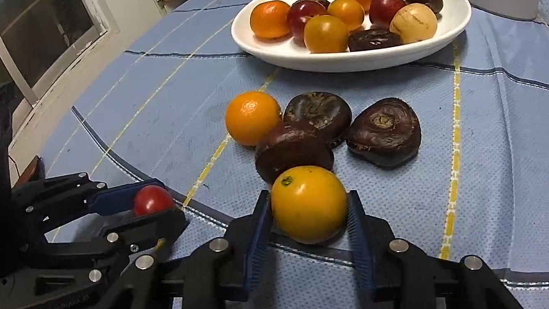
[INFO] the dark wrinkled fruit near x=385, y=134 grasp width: 4 cm.
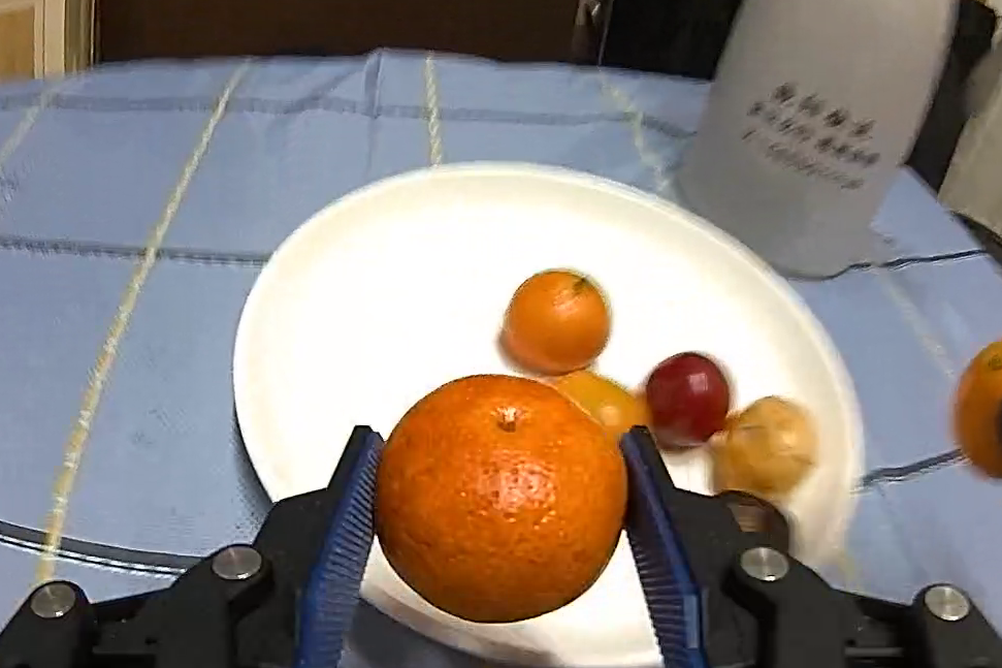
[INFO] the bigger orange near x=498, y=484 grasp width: 4 cm.
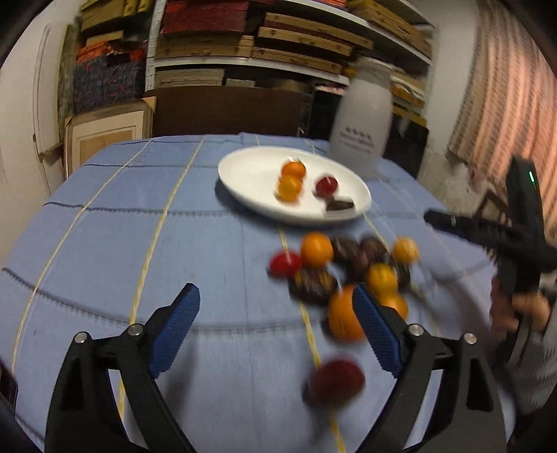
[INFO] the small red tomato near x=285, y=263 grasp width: 3 cm.
